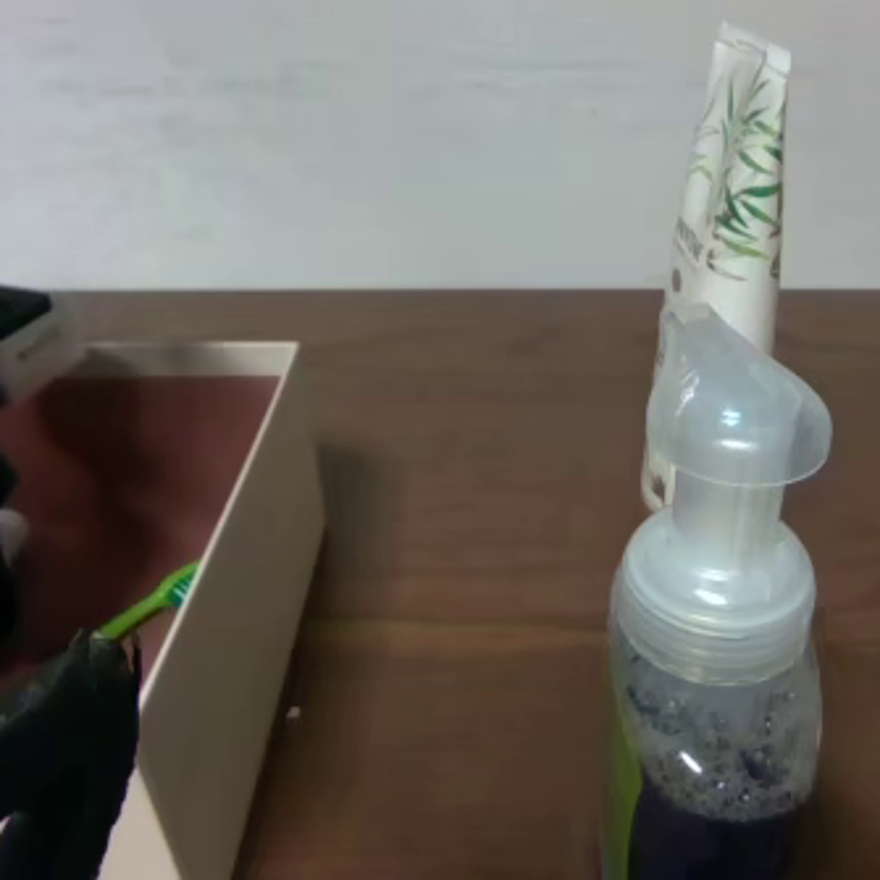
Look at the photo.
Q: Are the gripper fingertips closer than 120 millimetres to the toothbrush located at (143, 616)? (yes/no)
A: No.
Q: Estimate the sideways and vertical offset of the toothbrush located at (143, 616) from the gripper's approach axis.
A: Left: 160 millimetres, down: 141 millimetres.
